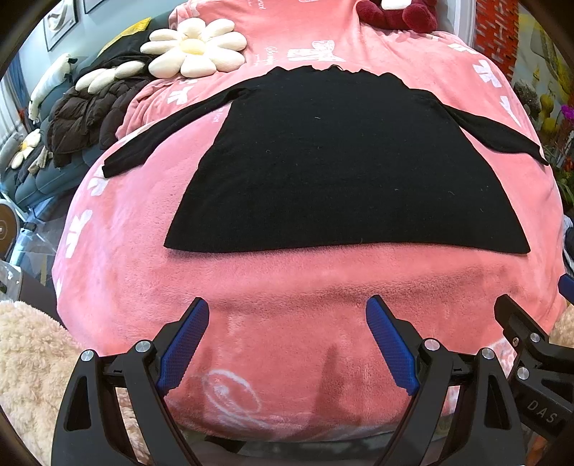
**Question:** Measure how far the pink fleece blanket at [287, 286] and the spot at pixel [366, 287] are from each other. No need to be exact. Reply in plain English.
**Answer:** ~59 mm

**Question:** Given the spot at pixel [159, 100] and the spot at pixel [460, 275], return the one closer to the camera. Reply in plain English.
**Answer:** The spot at pixel [460, 275].

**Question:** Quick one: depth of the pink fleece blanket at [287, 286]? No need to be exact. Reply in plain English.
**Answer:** It's roughly 163 mm from the lens.

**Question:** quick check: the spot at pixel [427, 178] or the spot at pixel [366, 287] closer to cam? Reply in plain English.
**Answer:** The spot at pixel [366, 287] is in front.

